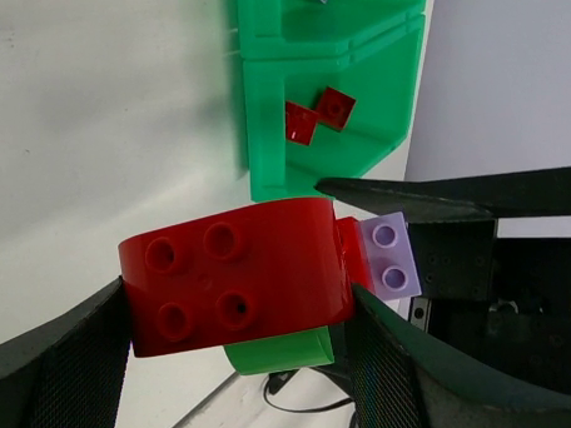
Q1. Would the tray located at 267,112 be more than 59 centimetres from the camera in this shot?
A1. No

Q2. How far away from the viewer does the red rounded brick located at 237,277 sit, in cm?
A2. It's roughly 11.7 centimetres from the lens.

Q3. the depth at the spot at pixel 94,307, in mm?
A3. The camera is 113 millimetres from the spot at pixel 94,307.

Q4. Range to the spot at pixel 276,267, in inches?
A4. Roughly 4.6 inches from the viewpoint.

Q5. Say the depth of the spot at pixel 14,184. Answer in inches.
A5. I'd estimate 10.4 inches.

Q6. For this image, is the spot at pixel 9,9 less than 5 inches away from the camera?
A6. No

